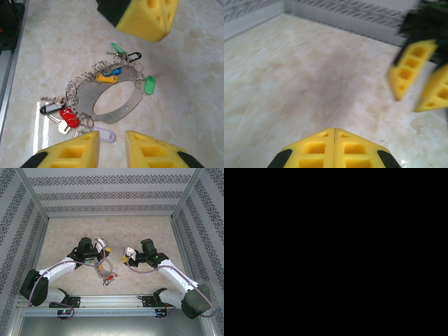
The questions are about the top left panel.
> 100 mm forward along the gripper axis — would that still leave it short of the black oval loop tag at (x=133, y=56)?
yes
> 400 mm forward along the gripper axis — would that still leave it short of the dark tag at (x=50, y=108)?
no
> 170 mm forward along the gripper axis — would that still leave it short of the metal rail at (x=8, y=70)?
yes
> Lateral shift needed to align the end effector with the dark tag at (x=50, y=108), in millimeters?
left: 121 mm
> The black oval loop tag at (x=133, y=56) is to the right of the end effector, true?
yes
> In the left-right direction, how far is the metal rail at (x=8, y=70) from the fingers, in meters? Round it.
left: 0.24 m
